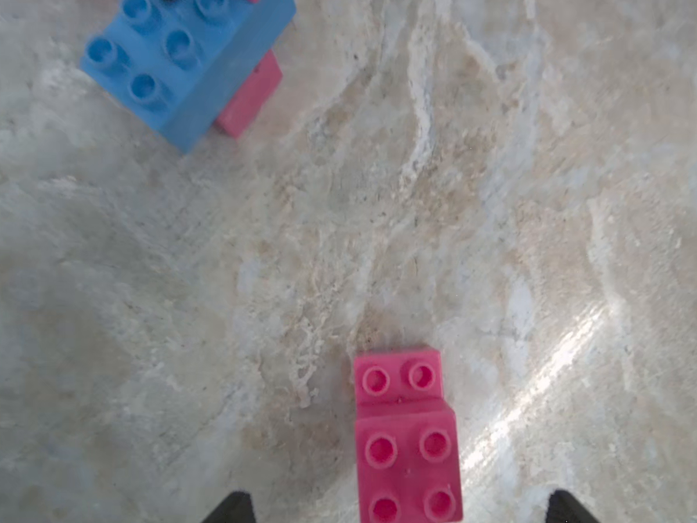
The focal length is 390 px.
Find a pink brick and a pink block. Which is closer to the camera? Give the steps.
Pink brick: pixel (264, 80), depth ≈ 15.1 cm
Pink block: pixel (407, 450), depth ≈ 11.7 cm
Depths: 11.7 < 15.1
Closer to the camera: pink block
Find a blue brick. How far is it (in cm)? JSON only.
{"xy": [175, 56], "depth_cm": 11.7}
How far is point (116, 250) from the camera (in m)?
0.153
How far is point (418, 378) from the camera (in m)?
0.137
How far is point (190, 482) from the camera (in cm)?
15.0
